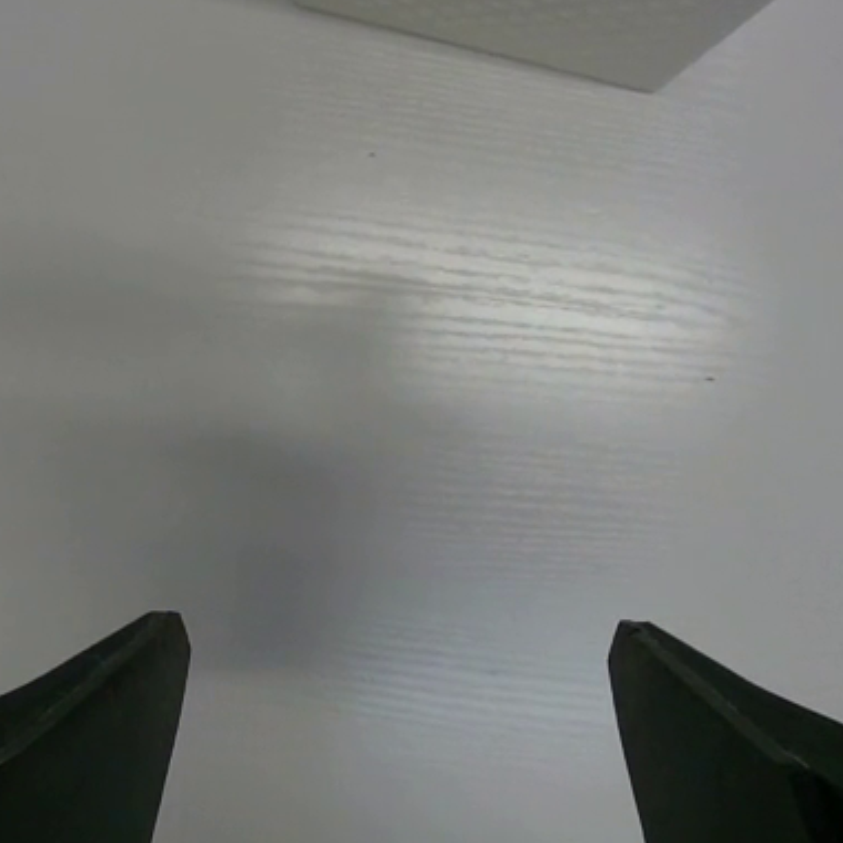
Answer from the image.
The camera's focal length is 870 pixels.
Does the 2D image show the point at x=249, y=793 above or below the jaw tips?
Below.

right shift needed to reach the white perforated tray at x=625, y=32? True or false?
True

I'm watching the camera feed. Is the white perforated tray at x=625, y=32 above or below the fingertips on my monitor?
Above.

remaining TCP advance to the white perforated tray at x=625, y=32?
16.6 cm.

